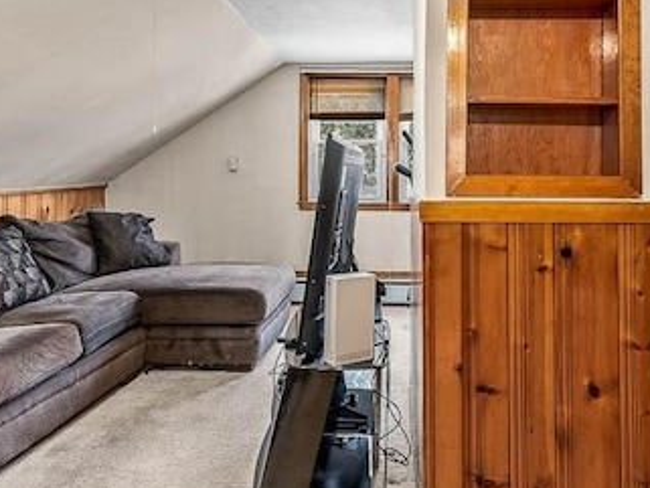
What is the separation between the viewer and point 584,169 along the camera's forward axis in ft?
6.88

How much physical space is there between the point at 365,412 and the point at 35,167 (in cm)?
281

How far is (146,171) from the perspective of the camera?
19.1ft

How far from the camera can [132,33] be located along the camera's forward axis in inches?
133

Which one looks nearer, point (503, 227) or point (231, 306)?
point (503, 227)

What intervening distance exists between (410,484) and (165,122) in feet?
11.4

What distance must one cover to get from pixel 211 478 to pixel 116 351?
4.14 ft

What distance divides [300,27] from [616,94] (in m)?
2.82

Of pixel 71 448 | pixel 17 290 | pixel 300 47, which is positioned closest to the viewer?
pixel 71 448

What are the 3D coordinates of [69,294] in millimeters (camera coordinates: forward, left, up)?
(3752, 1344, -261)

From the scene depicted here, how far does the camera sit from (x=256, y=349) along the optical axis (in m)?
3.94

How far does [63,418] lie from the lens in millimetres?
3005

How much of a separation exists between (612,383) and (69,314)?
237 centimetres

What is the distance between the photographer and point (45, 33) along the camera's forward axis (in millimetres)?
2912

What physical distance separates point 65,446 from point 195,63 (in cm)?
238

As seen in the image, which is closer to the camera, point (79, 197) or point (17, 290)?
point (17, 290)

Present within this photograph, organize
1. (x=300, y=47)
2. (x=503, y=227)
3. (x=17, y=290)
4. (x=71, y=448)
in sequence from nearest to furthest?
(x=503, y=227) < (x=71, y=448) < (x=17, y=290) < (x=300, y=47)

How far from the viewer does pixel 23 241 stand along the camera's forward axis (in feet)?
12.8

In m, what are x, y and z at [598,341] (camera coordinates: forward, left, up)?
(1.86, -0.76, -0.27)

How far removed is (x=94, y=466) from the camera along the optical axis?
2.63m

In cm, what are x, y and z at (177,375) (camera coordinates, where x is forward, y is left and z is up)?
(386, 80, -71)

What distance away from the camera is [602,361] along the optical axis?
6.12ft

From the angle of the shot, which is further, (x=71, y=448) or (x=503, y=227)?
(x=71, y=448)
